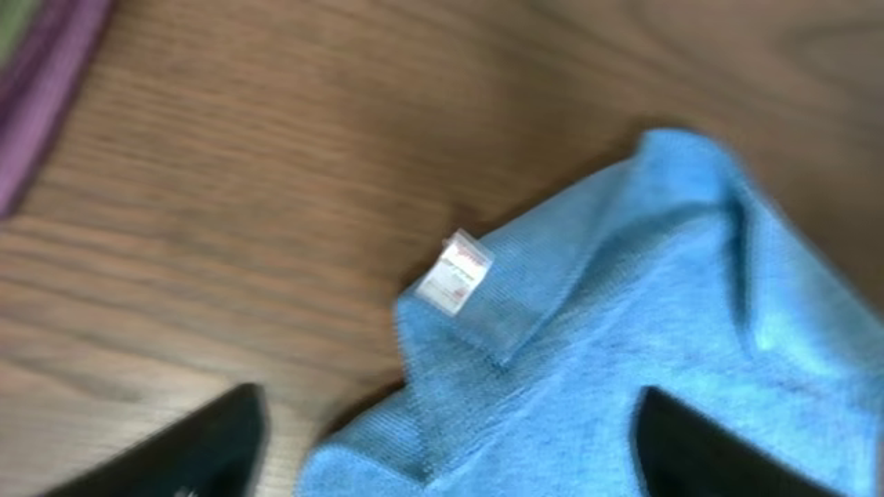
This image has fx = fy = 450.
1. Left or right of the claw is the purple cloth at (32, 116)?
left
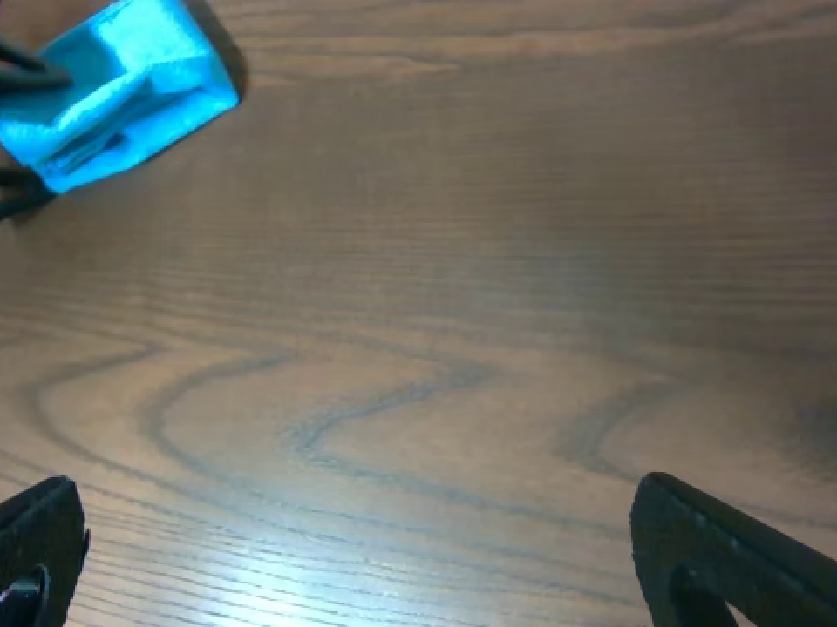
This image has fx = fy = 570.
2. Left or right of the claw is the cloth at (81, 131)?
left
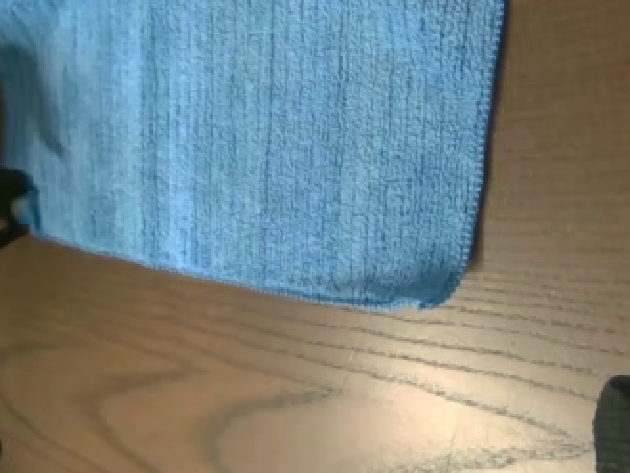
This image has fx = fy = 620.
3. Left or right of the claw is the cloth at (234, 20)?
left
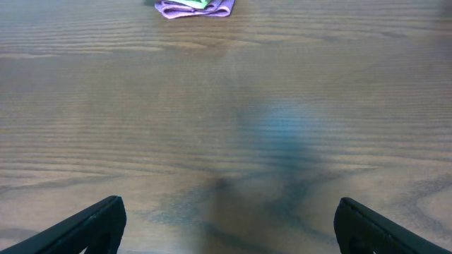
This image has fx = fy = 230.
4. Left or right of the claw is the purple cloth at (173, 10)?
left
